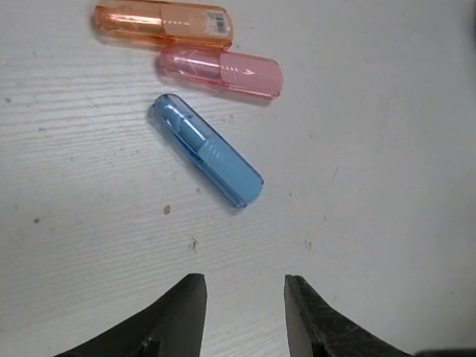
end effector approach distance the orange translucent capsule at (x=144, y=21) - 165 mm.
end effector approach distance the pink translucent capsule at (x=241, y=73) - 170 mm.
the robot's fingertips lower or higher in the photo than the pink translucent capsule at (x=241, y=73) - Lower.
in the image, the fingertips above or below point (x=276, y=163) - Below.
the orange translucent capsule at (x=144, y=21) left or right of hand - Left.
